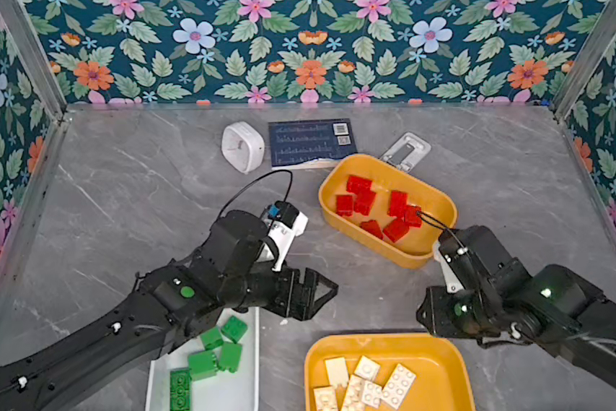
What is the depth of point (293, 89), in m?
1.23
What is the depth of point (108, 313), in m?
0.54
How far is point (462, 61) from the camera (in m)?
1.17
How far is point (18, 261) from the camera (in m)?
0.99
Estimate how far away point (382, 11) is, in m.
1.07
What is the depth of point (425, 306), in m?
0.77
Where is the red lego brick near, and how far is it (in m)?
(394, 229), 1.009 m
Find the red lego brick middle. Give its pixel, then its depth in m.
(397, 200), 1.035 m
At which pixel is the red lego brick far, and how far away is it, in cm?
(361, 188), 105.2 cm
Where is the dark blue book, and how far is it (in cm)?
(293, 144), 113.9 cm
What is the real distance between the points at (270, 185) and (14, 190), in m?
0.53
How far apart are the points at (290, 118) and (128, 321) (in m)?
0.75
